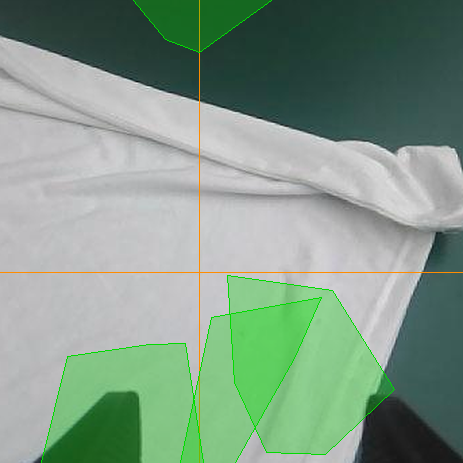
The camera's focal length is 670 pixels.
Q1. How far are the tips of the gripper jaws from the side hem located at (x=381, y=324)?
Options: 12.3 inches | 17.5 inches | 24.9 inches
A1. 12.3 inches

